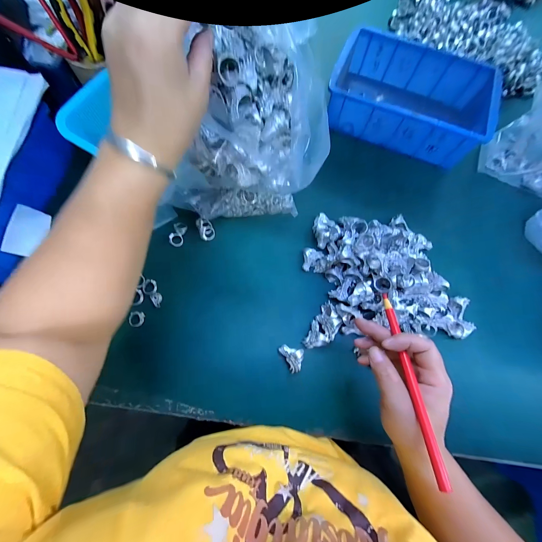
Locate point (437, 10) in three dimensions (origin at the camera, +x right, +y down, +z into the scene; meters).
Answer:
(0.429, -0.674, 0.618)

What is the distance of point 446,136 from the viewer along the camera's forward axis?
43.5 cm

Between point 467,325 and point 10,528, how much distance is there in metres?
0.485

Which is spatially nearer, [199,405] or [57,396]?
[57,396]

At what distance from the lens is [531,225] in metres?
0.429

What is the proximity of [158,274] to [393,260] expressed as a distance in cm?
36.5

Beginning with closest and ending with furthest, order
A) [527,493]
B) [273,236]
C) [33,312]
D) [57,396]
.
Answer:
1. [57,396]
2. [33,312]
3. [273,236]
4. [527,493]

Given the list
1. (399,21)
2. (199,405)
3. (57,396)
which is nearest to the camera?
(57,396)

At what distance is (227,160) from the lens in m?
0.295

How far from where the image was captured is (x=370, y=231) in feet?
1.309

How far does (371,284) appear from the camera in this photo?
362mm

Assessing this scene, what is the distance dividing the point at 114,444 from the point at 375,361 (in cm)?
35.0

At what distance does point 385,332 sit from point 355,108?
41.6 cm

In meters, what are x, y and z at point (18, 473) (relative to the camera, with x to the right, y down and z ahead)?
(-0.131, 0.105, 0.124)

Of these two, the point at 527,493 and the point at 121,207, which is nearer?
the point at 121,207

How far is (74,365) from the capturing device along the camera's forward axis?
197mm

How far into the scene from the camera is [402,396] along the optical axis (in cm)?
21.9

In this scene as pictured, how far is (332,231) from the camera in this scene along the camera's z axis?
16.04 inches

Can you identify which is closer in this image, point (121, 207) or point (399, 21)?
point (121, 207)

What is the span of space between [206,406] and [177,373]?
6.2 cm

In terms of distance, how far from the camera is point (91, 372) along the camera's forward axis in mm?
213

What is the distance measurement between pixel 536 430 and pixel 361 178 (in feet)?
1.665

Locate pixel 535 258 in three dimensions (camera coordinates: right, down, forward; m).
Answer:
(0.453, -0.021, 0.409)
